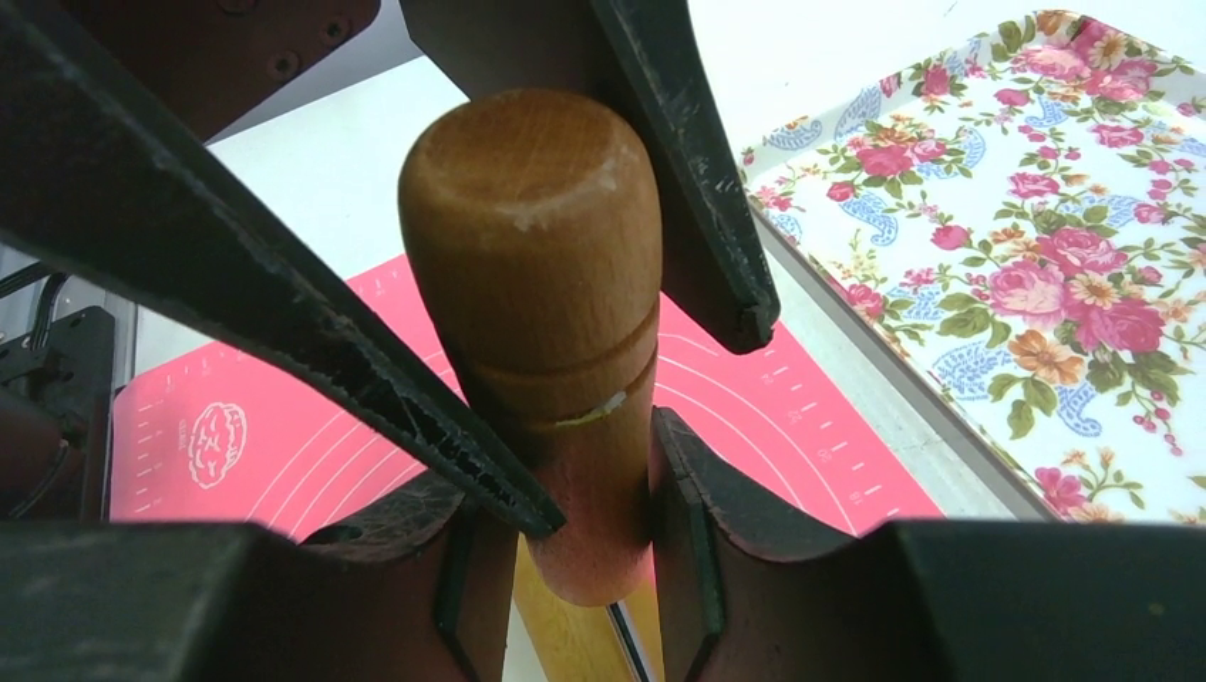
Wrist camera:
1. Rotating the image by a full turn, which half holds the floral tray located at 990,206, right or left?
Right.
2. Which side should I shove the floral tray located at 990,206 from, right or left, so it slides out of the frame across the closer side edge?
Left.
